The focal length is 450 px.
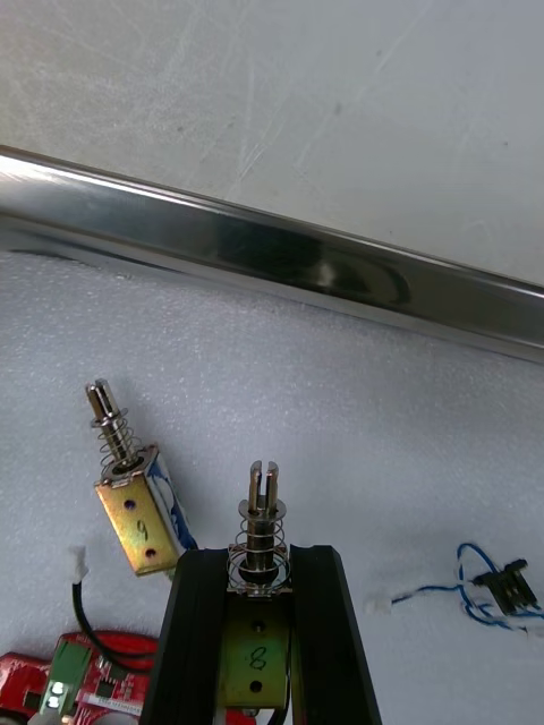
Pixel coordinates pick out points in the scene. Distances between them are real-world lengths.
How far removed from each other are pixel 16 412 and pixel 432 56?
0.454ft

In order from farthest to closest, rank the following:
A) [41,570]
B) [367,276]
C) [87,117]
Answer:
[41,570]
[87,117]
[367,276]

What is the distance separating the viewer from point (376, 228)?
0.113 meters

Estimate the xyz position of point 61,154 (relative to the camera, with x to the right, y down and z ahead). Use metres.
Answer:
(-0.048, -0.048, 0.107)

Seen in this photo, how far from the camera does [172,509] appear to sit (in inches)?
4.61

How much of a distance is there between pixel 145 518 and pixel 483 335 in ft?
0.292

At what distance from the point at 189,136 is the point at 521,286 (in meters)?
0.081

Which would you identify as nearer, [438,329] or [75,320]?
[438,329]

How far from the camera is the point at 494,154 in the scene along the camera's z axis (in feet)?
0.356

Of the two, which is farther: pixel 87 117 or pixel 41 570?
pixel 41 570

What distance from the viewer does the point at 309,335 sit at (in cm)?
11.7

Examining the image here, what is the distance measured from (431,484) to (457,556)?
28 millimetres

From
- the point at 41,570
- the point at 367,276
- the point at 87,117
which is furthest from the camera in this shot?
the point at 41,570

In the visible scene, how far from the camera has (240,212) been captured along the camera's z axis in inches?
3.17

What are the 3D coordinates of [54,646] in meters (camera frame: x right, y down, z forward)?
(-0.067, 0.096, 0.143)

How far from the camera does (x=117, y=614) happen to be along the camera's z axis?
0.459 feet

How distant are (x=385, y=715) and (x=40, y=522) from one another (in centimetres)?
13.5

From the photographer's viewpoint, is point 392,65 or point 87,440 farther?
point 87,440

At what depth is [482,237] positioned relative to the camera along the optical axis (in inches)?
4.47

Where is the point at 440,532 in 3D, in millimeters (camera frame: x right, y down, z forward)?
(54, 55, 133)

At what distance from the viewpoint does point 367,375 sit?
4.72 inches

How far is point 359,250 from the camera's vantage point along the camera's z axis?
0.082 m

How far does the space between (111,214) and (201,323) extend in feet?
0.133
